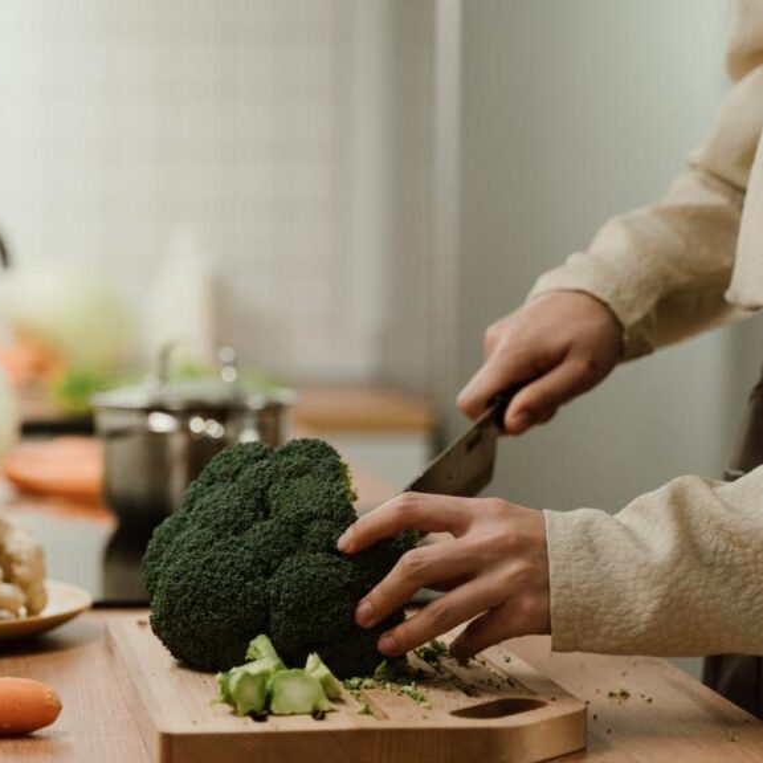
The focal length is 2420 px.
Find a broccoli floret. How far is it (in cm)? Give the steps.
Pixel: (265, 562)
Opposite edges: (143, 576), (409, 543)
Span in the image = √((409 - 143)² + (576 - 543)²) = 268 px
Real span ≈ 15.5 cm
Distance = focal length × real span / span in the image = 2420 × 15.5 / 268 = 140.0 cm
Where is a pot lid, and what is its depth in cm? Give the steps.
Pixel: (194, 392)
Opposite edges: (92, 395), (293, 392)
Span in the image = √((293 - 92)² + (395 - 392)²) = 201 px
Real span ≈ 16.8 cm
Distance = focal length × real span / span in the image = 2420 × 16.8 / 201 = 202.3 cm
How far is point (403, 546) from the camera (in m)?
1.394
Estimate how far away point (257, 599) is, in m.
1.380
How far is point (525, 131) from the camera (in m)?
2.766
